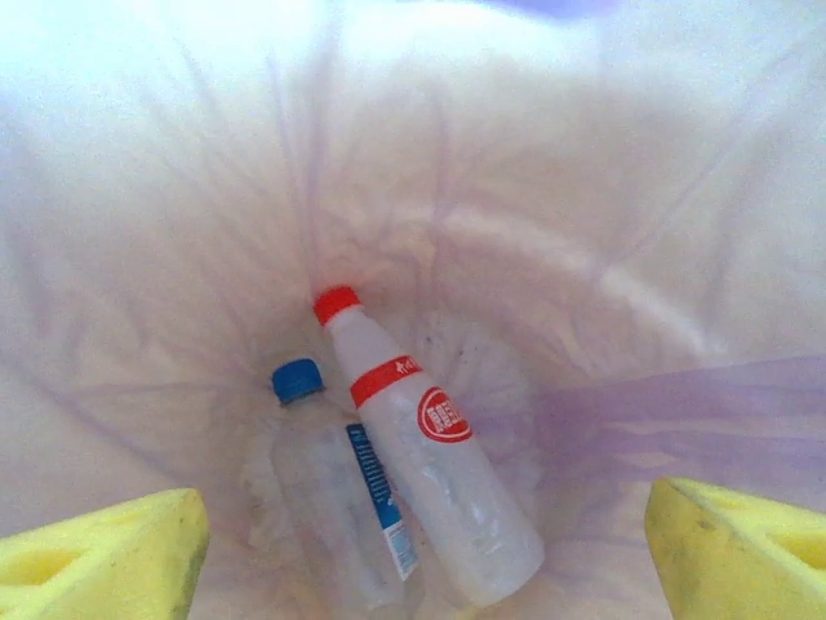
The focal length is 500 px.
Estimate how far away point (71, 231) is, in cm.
16.0
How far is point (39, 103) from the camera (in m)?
0.129
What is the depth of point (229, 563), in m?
0.274
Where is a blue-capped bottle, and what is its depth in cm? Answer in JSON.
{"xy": [323, 497], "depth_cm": 30.3}
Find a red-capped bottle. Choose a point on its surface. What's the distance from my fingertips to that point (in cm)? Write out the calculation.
Where the fingertips would meet: pixel (426, 507), depth ≈ 9.3 cm
Red-capped bottle: pixel (426, 465), depth ≈ 29.2 cm
Ahead = object depth - fingertip depth = 29.2 - 9.3 = 19.9 cm
Right of the fingertips ≈ 0.4 cm
Down from the fingertips ≈ 5.3 cm
Distance = sqrt(ahead^2 + right^2 + down^2) = sqrt(19.9^2 + 0.4^2 + 5.3^2) = 20.6 cm
